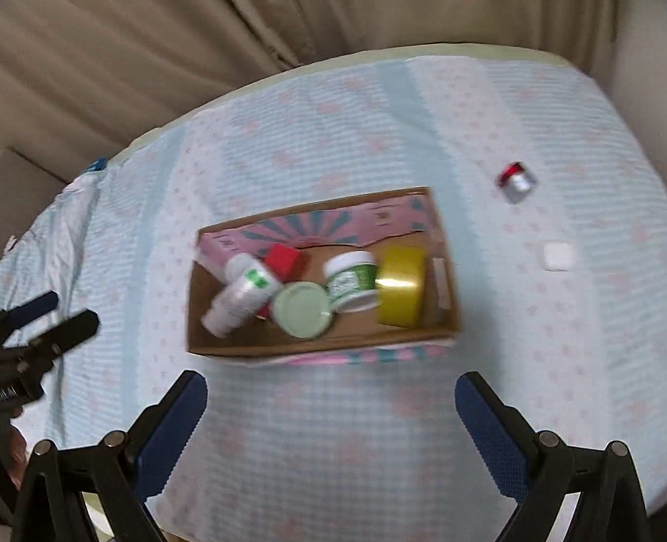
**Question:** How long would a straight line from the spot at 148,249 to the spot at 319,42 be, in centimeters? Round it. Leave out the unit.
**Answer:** 73

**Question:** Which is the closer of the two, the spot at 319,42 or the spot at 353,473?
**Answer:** spot at 353,473

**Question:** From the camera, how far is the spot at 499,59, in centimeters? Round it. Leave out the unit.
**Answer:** 48

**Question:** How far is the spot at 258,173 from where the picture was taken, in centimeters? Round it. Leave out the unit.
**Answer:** 53

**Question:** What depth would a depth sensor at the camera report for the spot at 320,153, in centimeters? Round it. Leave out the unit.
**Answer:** 50

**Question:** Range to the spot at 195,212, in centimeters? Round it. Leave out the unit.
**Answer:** 54

